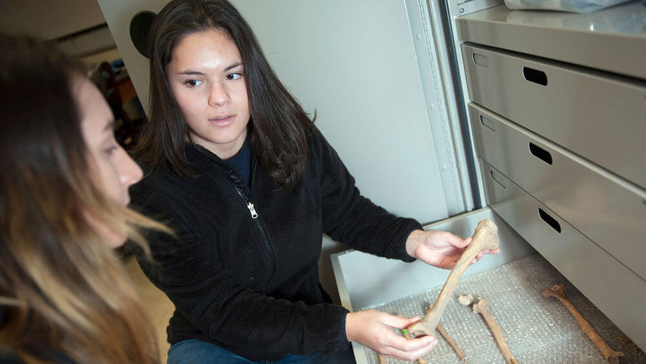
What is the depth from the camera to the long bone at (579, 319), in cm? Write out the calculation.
Opposite edges: (549, 287), (619, 362)
Actual span parallel to the image plane ≈ 19.3 cm
Span in pixels = √((619 - 549)² + (362 - 287)²) = 103 px
Focal length ≈ 500 px
Distance = focal length · actual span / span in pixels = 500 · 19.3 / 103 = 93.7 cm
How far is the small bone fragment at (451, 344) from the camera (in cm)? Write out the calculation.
Opposite edges: (437, 325), (466, 362)
Actual span parallel to the image plane ≈ 9.6 cm
Span in pixels = √((466 - 437)² + (362 - 325)²) = 47 px
Distance = focal length · actual span / span in pixels = 500 · 9.6 / 47 = 102.1 cm
